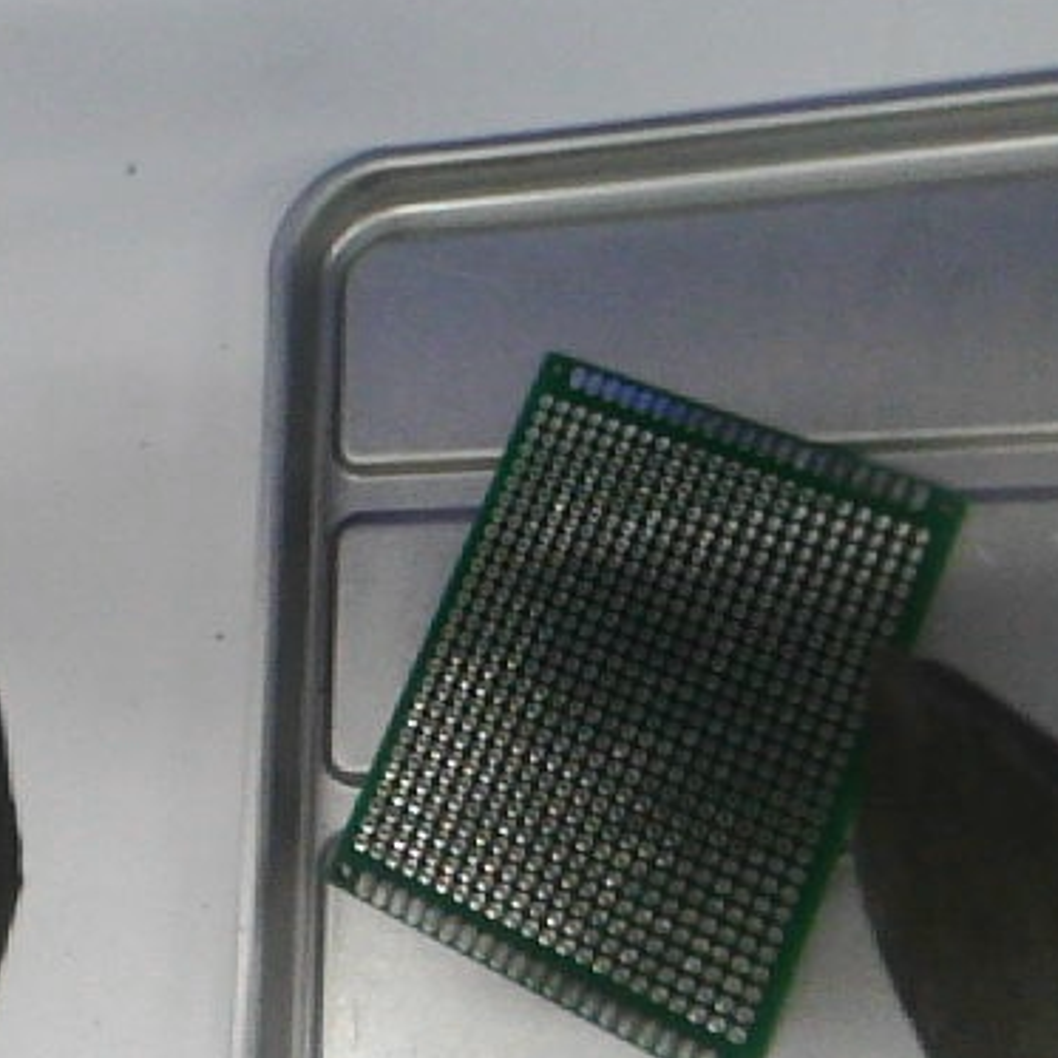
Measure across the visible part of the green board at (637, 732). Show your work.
Real span: about 8.1 cm
Edge pixels: (535, 992), (757, 427)
Span in pixels = sqrt((757 - 535)^2 + (992 - 427)^2) = 607 px
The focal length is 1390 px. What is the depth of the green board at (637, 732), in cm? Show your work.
Depth = focal length * real span / span in pixels = 1390 * 8.1 / 607 = 18.5 cm
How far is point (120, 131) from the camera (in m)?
0.242
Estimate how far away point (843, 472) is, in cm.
19.1
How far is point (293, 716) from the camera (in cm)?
20.0
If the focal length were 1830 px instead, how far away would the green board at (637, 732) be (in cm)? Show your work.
Depth = focal length * real span / span in pixels = 1830 * 8.1 / 607 = 24.4 cm
